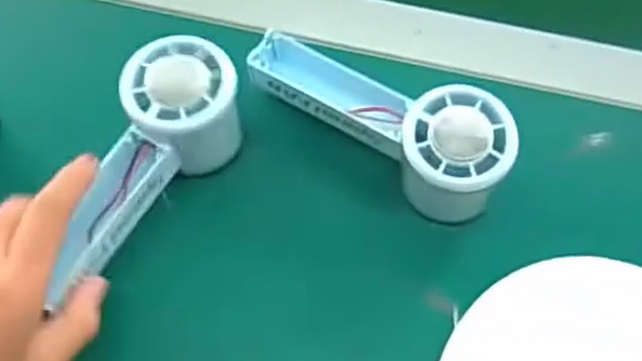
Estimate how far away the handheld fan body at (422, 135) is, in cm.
41.5
